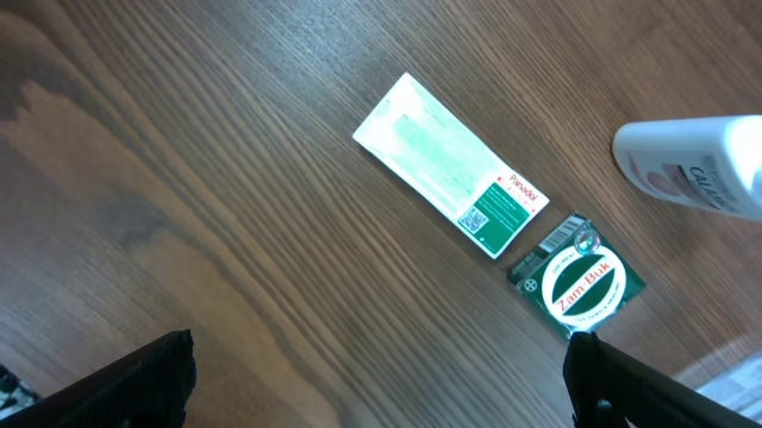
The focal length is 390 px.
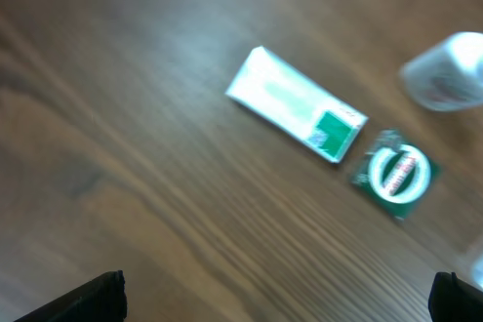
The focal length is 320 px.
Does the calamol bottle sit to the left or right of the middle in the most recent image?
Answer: right
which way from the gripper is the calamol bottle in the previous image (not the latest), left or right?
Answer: right
